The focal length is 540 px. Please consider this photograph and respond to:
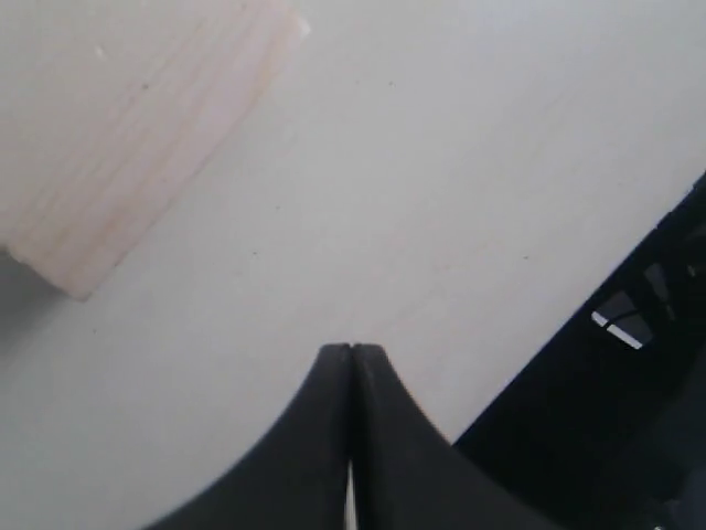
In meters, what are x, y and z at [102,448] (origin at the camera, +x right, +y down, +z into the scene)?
(-0.087, 0.073, 0.193)

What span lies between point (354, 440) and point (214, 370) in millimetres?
114

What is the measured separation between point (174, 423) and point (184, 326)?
0.036 metres

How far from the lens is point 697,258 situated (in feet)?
0.927

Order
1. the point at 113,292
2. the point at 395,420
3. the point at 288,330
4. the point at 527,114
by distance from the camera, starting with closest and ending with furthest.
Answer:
the point at 395,420
the point at 113,292
the point at 288,330
the point at 527,114

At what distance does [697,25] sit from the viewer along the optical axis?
270mm

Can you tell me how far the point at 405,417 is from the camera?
86 mm

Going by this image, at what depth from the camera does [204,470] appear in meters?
0.205

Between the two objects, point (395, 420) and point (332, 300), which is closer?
point (395, 420)

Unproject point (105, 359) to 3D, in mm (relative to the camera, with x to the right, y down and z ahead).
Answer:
(-86, 41, 191)

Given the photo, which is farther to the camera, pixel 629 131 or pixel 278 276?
pixel 629 131

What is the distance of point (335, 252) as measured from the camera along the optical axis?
21.6 centimetres

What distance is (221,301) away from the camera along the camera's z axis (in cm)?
20.2

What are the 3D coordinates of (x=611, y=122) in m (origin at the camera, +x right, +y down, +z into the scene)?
(0.122, -0.055, 0.257)

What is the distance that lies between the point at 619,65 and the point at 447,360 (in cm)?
15.9

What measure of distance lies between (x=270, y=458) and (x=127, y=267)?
0.137 m

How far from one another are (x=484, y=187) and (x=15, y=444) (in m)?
0.201

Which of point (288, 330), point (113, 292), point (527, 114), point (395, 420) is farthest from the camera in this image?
point (527, 114)

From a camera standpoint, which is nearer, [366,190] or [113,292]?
[113,292]

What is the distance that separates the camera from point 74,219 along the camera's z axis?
11.7cm

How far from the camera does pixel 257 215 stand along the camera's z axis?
205mm

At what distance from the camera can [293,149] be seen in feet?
0.681

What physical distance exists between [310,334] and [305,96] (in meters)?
0.092
